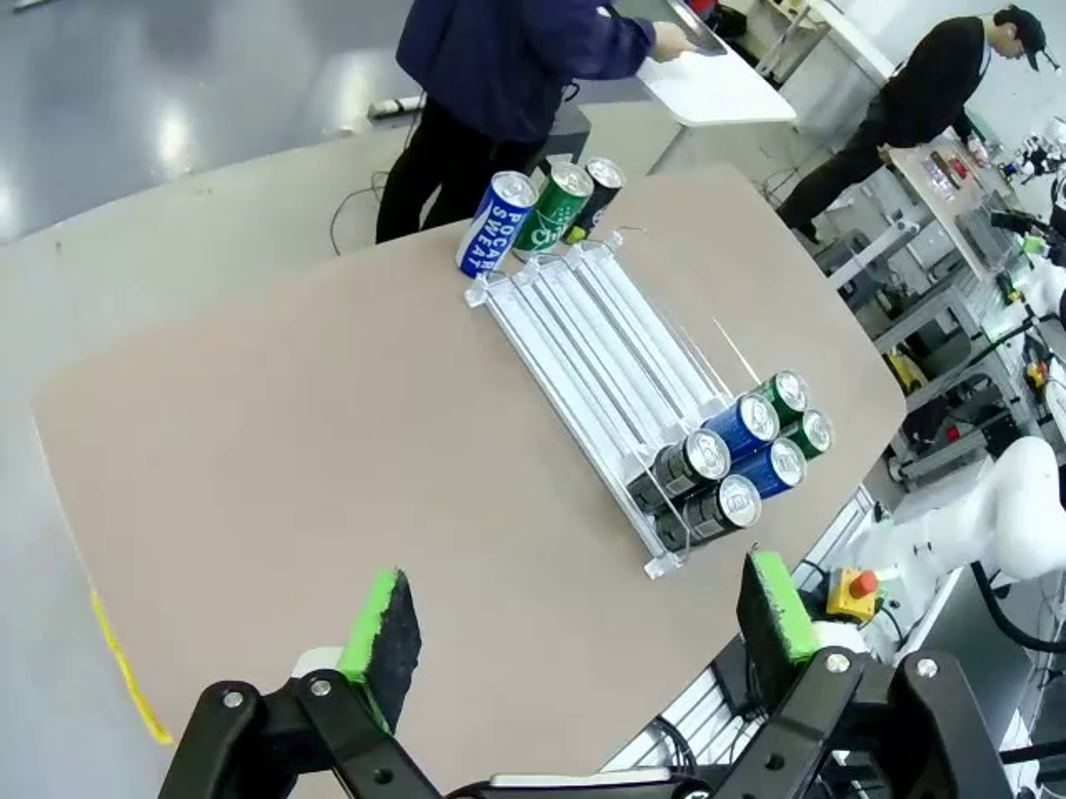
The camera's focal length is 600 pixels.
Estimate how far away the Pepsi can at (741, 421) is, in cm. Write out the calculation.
Actual size ≈ 5.1 cm
Edge pixels: (731, 407), (761, 447)
Apparent size = sqrt((761 - 731)^2 + (447 - 407)^2) = 50 px
Distance from the camera = focal length * actual size / apparent size = 600 * 5.1 / 50 = 61.2 cm
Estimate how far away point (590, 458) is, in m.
0.646
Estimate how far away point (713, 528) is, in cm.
55.6
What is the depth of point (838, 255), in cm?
221.1
